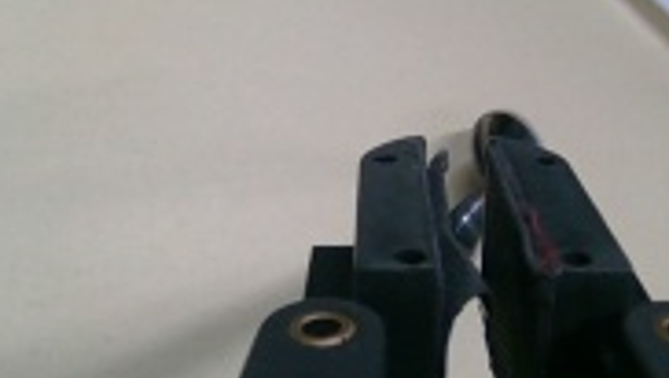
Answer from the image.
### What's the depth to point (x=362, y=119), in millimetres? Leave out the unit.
236

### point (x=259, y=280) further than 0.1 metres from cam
Yes

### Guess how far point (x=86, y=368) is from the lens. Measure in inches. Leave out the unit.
5.9

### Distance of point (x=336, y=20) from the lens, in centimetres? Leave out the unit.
26.2

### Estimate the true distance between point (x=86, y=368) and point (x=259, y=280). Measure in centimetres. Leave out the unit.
4.4

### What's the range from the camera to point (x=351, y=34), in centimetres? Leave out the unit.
26.1

